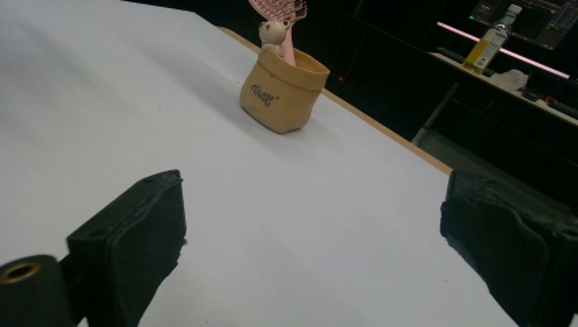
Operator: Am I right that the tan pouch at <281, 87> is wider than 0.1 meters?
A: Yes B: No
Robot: B: No
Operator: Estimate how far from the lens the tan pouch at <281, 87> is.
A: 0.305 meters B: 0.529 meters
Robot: A: 0.305 meters
